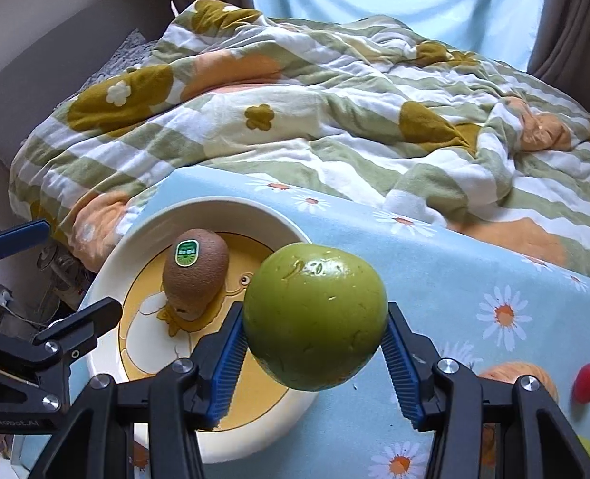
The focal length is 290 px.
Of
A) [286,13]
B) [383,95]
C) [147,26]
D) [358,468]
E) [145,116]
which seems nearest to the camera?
[358,468]

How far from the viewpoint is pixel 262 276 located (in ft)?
0.34

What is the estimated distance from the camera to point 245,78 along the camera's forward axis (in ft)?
2.19

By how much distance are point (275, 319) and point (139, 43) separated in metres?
1.40

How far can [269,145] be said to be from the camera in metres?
0.58

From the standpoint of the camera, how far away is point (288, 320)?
8.9cm

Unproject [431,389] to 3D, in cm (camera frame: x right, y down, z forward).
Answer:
(3.6, 4.1, 6.5)

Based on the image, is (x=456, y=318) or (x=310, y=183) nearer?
(x=456, y=318)

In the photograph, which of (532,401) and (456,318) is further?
(456,318)

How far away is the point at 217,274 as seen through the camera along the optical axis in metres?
0.20

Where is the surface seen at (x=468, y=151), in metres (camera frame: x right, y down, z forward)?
(0.318, -0.164, 0.453)

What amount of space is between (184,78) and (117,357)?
690 mm

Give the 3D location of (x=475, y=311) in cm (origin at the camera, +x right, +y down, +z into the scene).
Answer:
(14.0, 5.7, 19.2)

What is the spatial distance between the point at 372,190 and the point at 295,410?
1.264 feet

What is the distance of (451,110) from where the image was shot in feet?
1.93

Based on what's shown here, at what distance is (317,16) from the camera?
42.66 inches

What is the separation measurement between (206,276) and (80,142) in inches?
28.88

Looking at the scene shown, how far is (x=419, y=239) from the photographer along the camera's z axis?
0.762ft

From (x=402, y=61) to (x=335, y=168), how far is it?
0.57 meters

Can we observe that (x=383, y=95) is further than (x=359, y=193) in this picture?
Yes

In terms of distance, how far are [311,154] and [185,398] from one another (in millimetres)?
515

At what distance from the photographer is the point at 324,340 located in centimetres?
8.6

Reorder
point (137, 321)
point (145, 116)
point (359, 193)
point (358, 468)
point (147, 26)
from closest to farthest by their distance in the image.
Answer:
1. point (358, 468)
2. point (137, 321)
3. point (359, 193)
4. point (145, 116)
5. point (147, 26)
